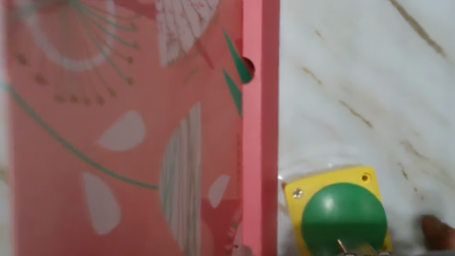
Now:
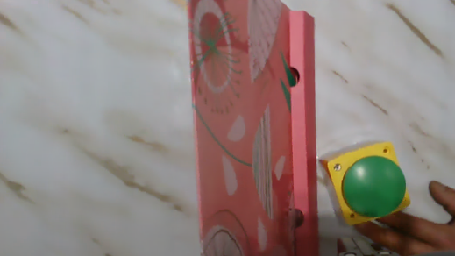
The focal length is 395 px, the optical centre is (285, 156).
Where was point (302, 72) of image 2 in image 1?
[260, 66]
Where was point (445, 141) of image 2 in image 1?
[446, 165]
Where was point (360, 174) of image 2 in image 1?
[327, 206]
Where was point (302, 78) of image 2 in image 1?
[258, 74]
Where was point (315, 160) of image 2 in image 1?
[275, 182]
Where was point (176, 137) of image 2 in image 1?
hidden
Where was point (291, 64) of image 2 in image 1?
[244, 53]
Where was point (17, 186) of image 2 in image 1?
out of view
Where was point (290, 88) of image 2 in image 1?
[242, 86]
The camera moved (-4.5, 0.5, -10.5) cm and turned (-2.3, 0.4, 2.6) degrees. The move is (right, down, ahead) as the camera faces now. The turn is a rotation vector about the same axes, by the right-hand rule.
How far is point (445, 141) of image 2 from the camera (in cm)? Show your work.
In image 1: (446, 165)
Lens distortion: small
With the camera's turn undone = (446, 165) rotated by (2.3, -0.4, -2.6) degrees = (443, 142)
Disparity in x = 443 - 445 = -2 px, too small to triangulate
Depth ~ 47.4 cm
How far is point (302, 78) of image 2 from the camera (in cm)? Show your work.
In image 1: (258, 74)
Lens distortion: small
With the camera's turn undone = (258, 74) rotated by (2.3, -0.4, -2.6) degrees = (251, 59)
Disparity in x = 251 - 302 = -51 px
Pixels from centre = 251 - 285 = -34 px
Depth = (focal length * move right - pixels from centre * move ahead) / disparity = (395 * (-4.5) - (-34) * (-10.5)) / (-51) = (-1777.5 - 357) / (-51) = -2134.5 / (-51) = 41.9 cm
